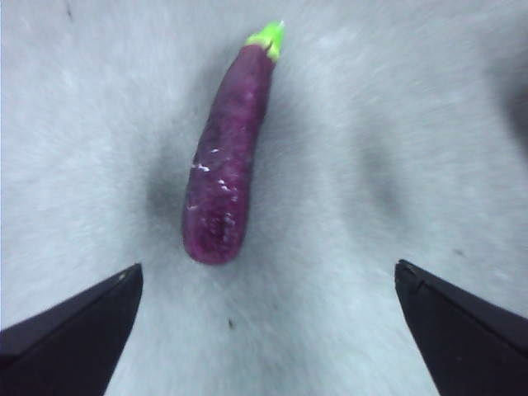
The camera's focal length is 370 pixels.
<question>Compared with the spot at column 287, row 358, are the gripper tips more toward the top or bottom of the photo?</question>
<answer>Top.</answer>
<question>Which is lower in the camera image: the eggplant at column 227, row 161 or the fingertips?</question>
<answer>The fingertips.</answer>
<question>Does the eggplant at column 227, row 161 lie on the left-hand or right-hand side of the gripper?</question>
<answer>Left.</answer>
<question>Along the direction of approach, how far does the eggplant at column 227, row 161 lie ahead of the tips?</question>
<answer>9.9 cm forward.</answer>
